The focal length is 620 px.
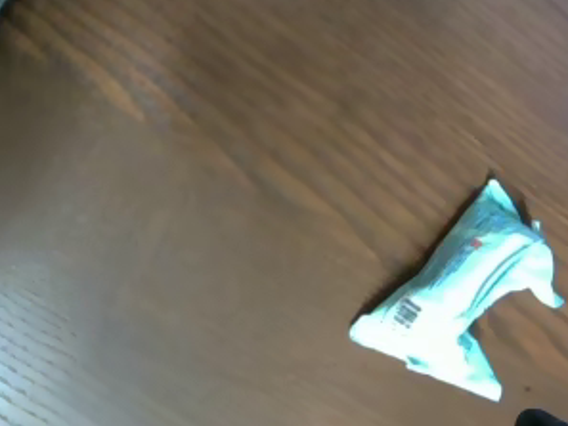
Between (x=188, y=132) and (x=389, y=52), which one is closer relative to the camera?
(x=188, y=132)

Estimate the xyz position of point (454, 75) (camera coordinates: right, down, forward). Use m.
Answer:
(0.102, -0.084, 0.398)

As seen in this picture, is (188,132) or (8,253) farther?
(188,132)

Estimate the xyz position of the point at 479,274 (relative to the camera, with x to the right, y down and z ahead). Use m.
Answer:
(0.104, 0.033, 0.351)

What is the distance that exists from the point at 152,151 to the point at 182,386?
135 millimetres

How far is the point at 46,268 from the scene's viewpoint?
1.073 feet

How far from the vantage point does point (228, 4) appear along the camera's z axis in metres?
0.357

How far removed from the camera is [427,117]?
0.393 metres

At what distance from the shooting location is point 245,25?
0.360 meters

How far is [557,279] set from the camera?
1.371 ft

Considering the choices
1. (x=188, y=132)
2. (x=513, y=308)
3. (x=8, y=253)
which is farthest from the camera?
(x=513, y=308)

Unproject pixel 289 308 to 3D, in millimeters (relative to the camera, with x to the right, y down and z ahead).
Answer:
(2, 56, 367)

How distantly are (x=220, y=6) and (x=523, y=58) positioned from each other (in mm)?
194

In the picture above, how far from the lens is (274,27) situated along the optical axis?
365 millimetres

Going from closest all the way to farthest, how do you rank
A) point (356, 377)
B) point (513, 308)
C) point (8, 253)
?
1. point (8, 253)
2. point (356, 377)
3. point (513, 308)

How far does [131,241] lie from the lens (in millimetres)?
341

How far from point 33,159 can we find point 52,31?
71mm

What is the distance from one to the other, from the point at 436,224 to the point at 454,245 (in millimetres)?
25

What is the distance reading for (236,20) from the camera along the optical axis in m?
0.358

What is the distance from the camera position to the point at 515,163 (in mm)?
410

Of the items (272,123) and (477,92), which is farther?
(477,92)

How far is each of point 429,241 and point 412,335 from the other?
6.5 centimetres

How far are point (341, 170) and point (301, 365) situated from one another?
118mm
